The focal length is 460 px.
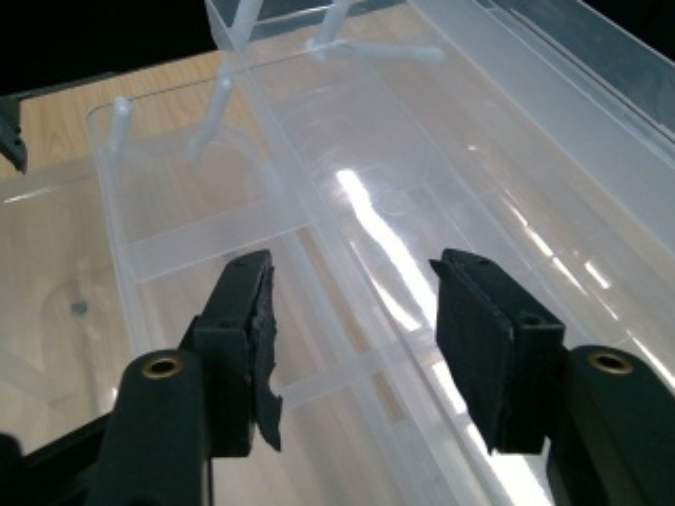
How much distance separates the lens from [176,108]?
46.4 centimetres

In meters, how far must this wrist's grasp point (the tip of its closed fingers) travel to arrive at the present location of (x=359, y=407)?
0.21

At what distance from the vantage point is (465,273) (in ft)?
0.31

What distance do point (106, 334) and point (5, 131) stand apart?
0.504 feet

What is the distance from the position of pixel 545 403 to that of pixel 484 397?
0.01 meters

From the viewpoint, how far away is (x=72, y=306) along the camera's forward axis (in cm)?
33.7

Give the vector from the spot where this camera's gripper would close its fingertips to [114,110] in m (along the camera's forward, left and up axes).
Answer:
(0.129, 0.124, 0.083)

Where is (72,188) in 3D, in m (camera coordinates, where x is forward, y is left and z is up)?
(0.403, 0.239, 0.058)

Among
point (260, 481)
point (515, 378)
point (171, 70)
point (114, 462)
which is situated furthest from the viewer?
point (171, 70)

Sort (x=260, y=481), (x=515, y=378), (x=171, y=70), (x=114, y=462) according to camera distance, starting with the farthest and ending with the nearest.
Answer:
(x=171, y=70) > (x=260, y=481) > (x=515, y=378) > (x=114, y=462)

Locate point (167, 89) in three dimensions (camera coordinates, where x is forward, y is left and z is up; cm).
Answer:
(47.6, 18.0, 17.3)

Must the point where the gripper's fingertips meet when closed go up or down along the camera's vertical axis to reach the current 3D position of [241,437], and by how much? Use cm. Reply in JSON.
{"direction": "down", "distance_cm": 2.5}

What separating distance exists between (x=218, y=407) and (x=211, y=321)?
0.01m

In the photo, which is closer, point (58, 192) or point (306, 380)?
point (306, 380)

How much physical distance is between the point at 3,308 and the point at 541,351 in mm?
388

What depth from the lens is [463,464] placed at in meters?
0.28

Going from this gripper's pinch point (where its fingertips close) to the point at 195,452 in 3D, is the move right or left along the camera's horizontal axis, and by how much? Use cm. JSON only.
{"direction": "left", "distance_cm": 2.0}

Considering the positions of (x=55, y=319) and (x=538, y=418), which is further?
(x=55, y=319)

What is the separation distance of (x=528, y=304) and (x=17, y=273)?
397 millimetres

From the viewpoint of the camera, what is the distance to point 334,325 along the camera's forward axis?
32.9 cm

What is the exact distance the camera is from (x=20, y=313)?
33.4 cm

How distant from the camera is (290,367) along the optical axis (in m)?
0.32

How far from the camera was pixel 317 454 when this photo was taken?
0.931 feet

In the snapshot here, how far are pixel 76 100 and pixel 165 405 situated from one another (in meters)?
0.52

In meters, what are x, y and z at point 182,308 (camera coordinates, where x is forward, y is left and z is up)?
(0.339, 0.116, -0.042)

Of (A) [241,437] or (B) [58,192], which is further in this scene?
(B) [58,192]

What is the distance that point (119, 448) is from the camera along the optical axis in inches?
2.03
